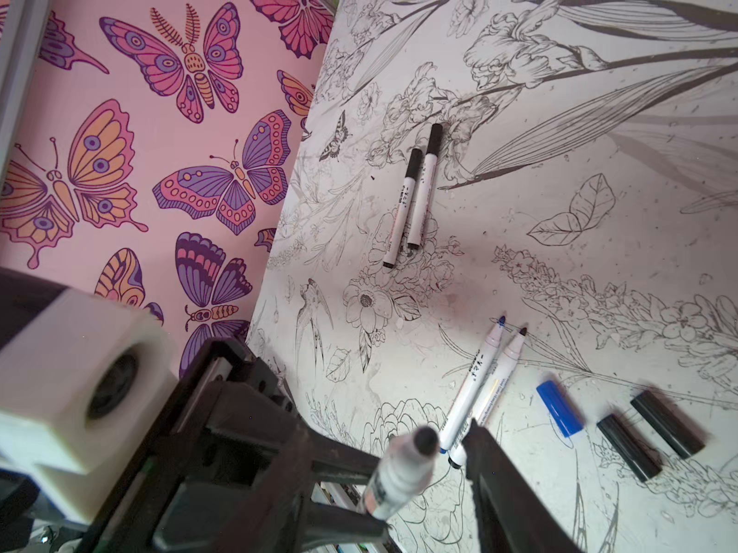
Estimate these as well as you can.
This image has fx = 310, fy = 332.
Query: Hey, how would you shift the black pen cap at (652, 409) so it ends up where the white pen at (486, 352) is? Use the camera's left/right, up/down and forward/back. I need it in millimeters.
Result: Left 75 mm, up 13 mm, forward 75 mm.
Query: Seen in this image, does the gripper lie left or right of the blue pen cap at (569, 425)?
Result: Left.
